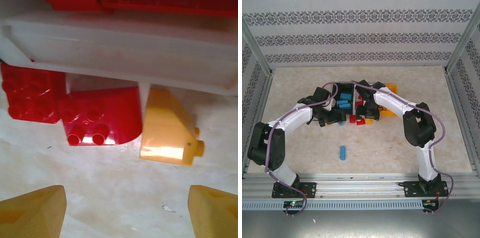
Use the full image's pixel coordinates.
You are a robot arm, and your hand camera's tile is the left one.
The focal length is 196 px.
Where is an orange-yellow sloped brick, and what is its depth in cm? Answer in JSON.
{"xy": [168, 126], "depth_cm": 9.7}
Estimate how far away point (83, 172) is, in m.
0.163
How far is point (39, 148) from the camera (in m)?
0.160
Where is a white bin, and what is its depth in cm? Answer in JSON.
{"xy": [131, 49], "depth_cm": 7.4}
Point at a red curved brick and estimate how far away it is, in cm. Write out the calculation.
Position in the image: (101, 121)
Endpoints: (62, 120), (141, 114)
Span in the image = sqrt((141 - 62)**2 + (120 - 114)**2) = 79 px
Actual span ~ 5.0 cm
Depth = focal length * actual span / span in the image = 196 * 5.0 / 79 = 12.4 cm
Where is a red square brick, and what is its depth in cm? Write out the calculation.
Position in the image: (31, 96)
Endpoints: (4, 90), (58, 98)
Span in the image = sqrt((58 - 4)**2 + (98 - 90)**2) = 55 px
Actual span ~ 3.3 cm
Depth = focal length * actual span / span in the image = 196 * 3.3 / 55 = 11.8 cm
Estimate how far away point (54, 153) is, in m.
0.159
